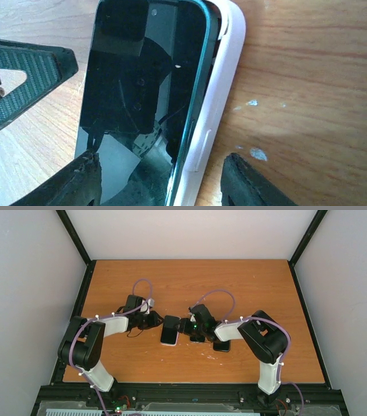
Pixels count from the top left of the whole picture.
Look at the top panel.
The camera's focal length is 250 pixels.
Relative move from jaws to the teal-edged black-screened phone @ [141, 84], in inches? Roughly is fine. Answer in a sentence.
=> That's 0 inches left, 1 inch up and 1 inch forward.
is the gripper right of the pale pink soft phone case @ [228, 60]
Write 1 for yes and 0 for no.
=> 0
